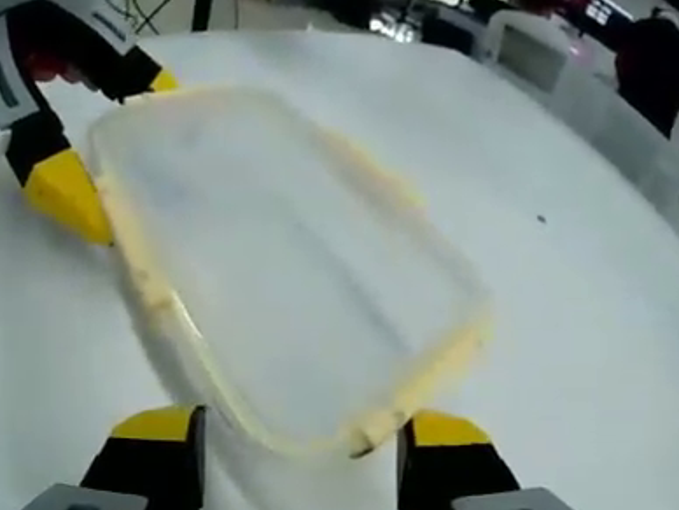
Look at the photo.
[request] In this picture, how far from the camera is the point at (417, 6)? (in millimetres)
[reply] 3965
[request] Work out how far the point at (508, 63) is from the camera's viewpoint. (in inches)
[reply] 71.6
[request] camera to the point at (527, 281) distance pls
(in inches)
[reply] 10.4
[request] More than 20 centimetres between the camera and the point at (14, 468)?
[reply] no
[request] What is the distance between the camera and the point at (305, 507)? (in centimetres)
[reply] 12.3
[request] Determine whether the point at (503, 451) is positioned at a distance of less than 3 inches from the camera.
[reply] no
